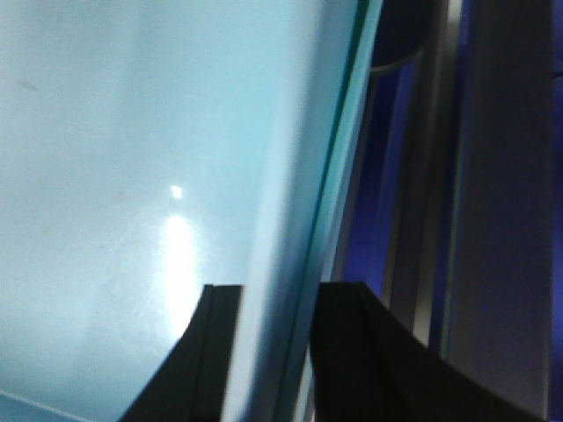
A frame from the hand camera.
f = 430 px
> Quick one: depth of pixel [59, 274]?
approximately 19.4 cm
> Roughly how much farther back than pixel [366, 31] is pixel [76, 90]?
approximately 10.1 cm
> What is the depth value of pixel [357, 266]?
approximately 21.0 cm
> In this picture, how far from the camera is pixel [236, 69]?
approximately 18.8 cm
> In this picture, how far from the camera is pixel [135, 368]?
approximately 18.6 cm
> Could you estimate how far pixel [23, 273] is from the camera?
approximately 19.5 cm
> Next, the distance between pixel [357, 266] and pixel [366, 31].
approximately 13.2 cm
